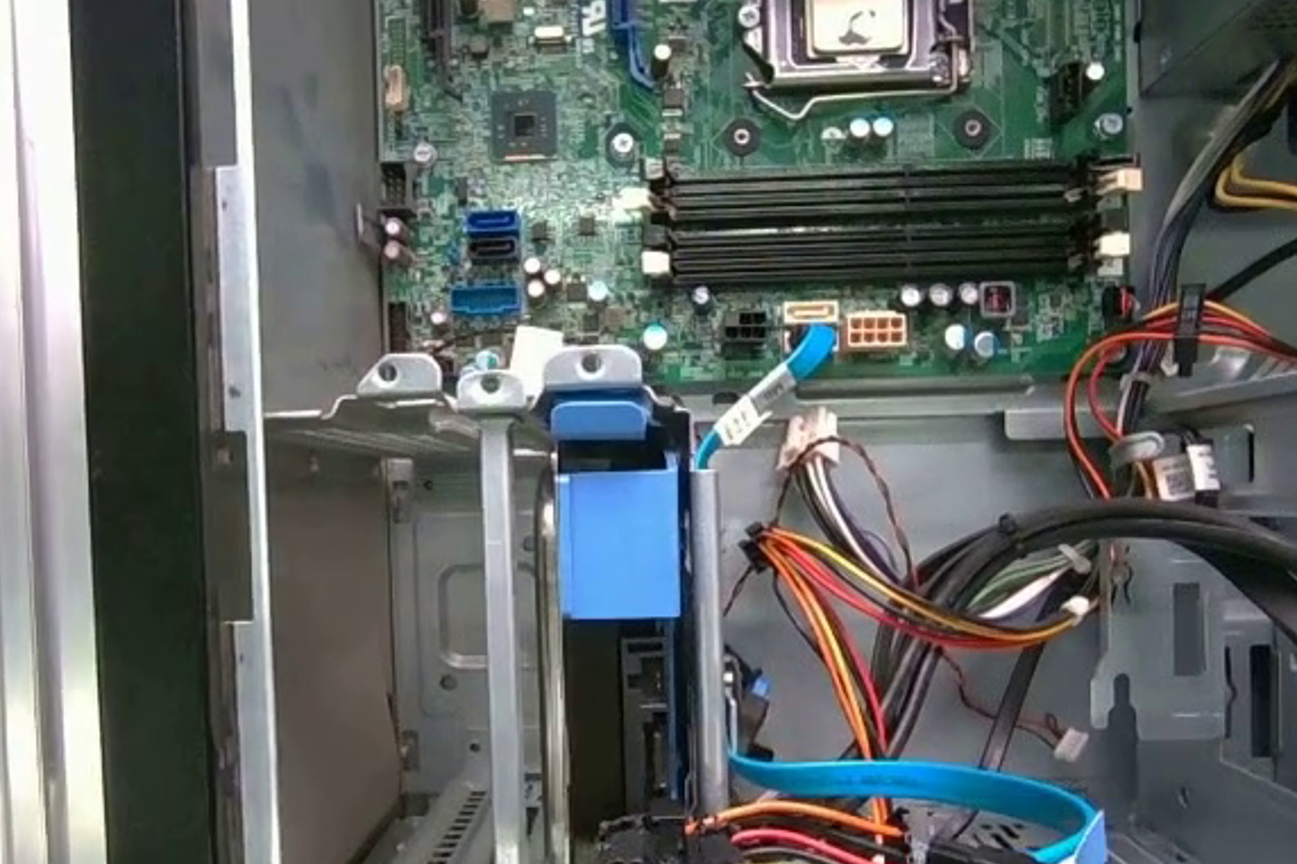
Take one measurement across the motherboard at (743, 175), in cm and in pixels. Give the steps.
Physical size ≈ 24.0 cm
Endpoints: (382, 175), (1137, 175)
Apparent size = 1137 - 382 = 755 px
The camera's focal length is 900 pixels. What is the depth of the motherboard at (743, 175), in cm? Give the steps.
Distance = focal length · physical size / apparent size = 900 · 24.0 / 755 = 28.6 cm
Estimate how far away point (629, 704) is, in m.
0.165
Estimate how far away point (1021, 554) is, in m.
0.256
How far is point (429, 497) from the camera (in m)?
0.318
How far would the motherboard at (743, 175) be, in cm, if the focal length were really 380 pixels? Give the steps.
Distance = focal length · physical size / apparent size = 380 · 24.0 / 755 = 12.1 cm
